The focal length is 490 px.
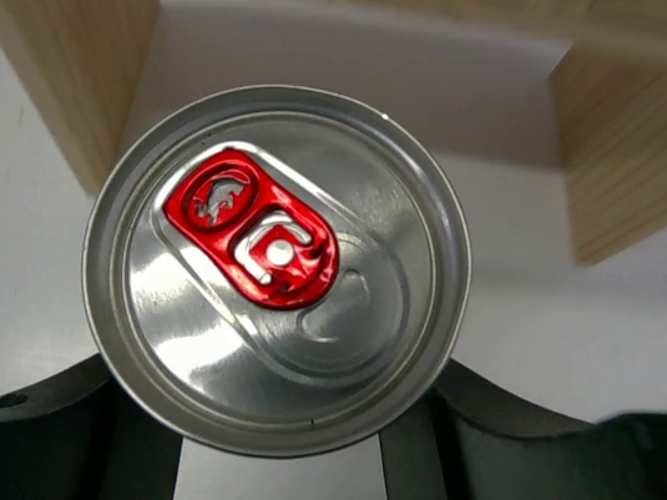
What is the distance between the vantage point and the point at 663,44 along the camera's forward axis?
19.6 cm

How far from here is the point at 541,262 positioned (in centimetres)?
38.9

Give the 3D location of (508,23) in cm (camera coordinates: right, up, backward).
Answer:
(6.4, 8.4, -18.4)

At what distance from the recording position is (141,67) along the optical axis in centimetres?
39.3

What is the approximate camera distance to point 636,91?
361mm

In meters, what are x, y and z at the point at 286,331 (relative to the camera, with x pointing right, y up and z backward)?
(-0.008, -0.013, -0.080)

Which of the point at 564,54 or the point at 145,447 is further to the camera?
the point at 564,54

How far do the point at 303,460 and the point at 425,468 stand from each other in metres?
0.24

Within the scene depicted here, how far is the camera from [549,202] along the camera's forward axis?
413 mm

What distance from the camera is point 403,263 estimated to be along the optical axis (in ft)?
0.28

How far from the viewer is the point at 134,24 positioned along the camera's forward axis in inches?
14.17

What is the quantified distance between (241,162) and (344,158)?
1.9cm

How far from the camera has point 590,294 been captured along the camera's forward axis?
38.5cm

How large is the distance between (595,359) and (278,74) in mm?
335

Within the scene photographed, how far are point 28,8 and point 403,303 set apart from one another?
224 millimetres

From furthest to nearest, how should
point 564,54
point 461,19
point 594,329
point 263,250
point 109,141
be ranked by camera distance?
point 564,54 > point 594,329 > point 109,141 > point 461,19 > point 263,250

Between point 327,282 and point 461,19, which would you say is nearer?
point 327,282

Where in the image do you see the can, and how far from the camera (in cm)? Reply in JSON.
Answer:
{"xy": [277, 268], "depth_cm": 7.9}
